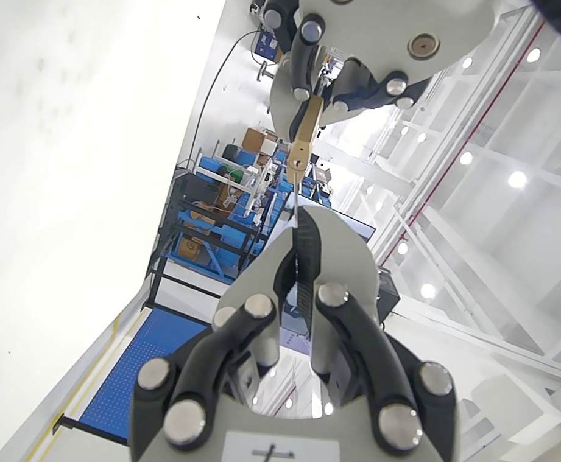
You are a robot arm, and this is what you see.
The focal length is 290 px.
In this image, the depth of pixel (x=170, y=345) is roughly 131 inches.
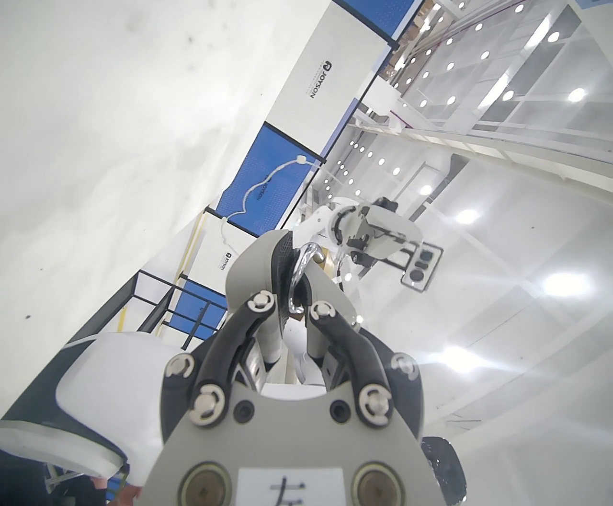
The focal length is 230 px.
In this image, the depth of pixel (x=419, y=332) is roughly 267 inches.
